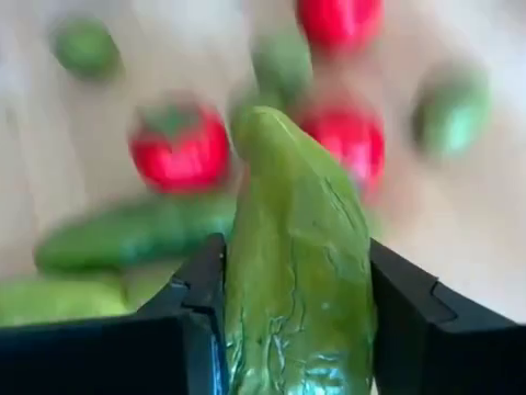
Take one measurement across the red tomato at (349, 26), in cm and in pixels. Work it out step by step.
Actual span ≈ 6.0 cm
Edges: (302, 26), (378, 26)
Apparent span = 378 - 302 = 76 px
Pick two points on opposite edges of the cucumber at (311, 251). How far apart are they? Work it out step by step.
Actual span ≈ 3.2 cm
Edges: (228, 251), (367, 251)
Apparent span = 367 - 228 = 139 px
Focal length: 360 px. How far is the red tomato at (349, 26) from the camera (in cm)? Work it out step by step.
Depth = focal length · actual span / apparent span = 360 · 6.0 / 76 = 28.4 cm
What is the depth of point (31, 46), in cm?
36.0
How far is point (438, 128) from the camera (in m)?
0.243
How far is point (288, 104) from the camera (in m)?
0.259
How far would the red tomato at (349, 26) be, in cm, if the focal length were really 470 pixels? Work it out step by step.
Depth = focal length · actual span / apparent span = 470 · 6.0 / 76 = 37.1 cm
